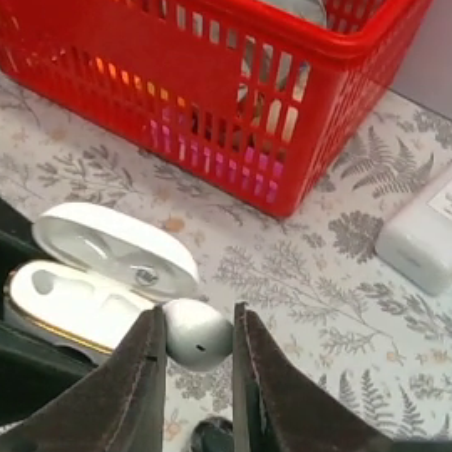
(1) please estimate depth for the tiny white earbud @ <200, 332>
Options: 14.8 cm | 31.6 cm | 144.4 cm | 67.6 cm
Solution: 14.8 cm
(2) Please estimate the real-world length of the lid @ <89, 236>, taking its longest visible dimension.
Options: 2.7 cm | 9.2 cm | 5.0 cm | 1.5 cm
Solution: 5.0 cm
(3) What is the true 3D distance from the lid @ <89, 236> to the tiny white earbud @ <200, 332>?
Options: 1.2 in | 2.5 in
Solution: 2.5 in
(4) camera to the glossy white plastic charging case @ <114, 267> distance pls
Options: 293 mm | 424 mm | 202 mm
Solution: 202 mm
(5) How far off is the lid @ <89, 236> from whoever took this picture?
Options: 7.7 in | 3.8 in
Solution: 7.7 in
